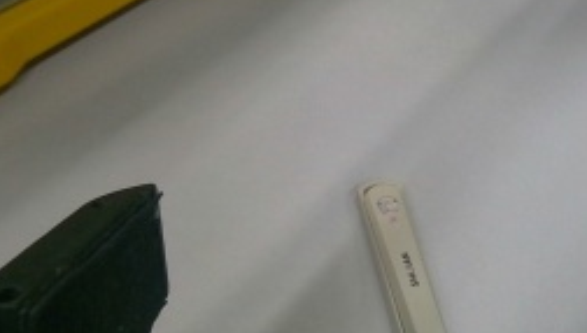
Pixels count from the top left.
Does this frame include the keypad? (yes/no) No.
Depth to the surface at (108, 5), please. 8.4 inches.
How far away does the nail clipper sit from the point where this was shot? 5.6 inches.
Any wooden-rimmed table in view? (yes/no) No.
